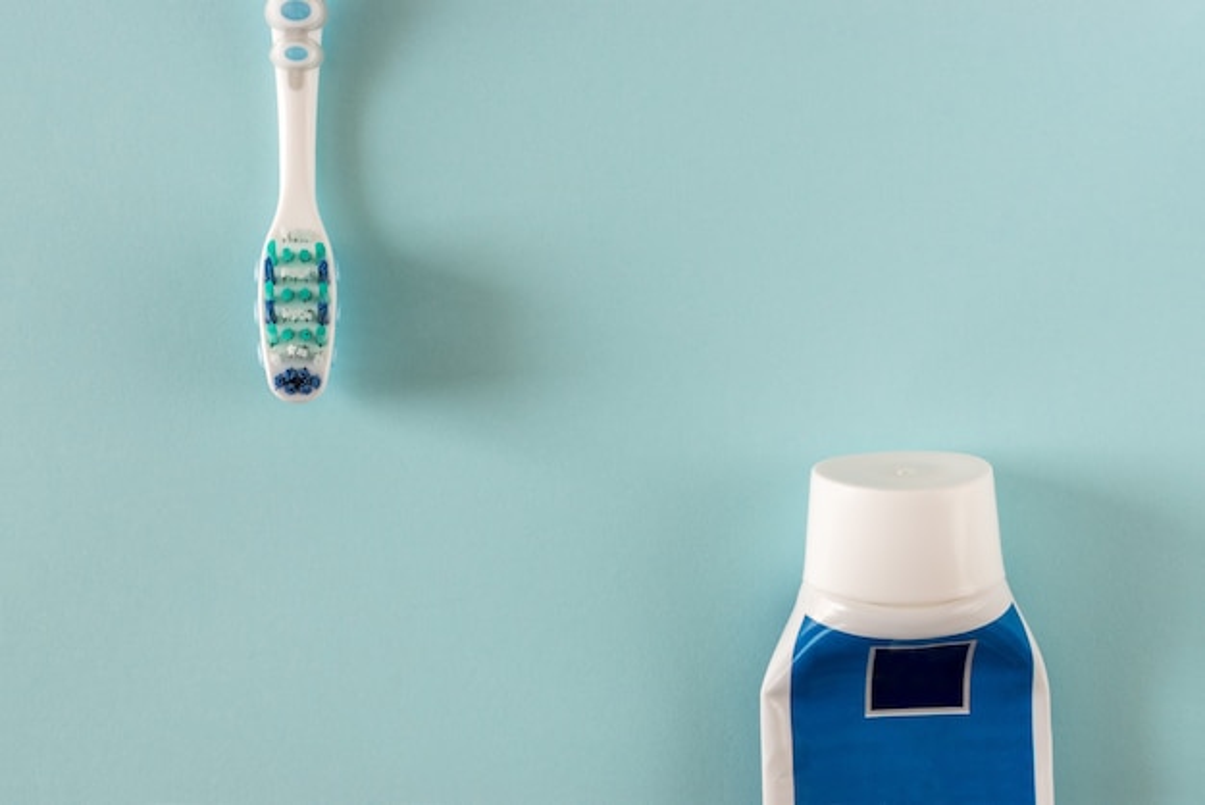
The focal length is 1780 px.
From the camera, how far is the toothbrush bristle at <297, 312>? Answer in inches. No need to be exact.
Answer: About 12 in.
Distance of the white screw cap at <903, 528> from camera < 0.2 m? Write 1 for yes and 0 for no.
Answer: 0
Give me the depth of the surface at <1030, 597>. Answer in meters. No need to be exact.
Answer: About 0.33 m.
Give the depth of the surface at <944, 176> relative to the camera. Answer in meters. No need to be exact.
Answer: About 0.32 m.
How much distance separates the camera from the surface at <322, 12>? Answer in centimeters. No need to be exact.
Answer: About 31 cm.
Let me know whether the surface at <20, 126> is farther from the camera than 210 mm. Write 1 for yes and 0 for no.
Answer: 1
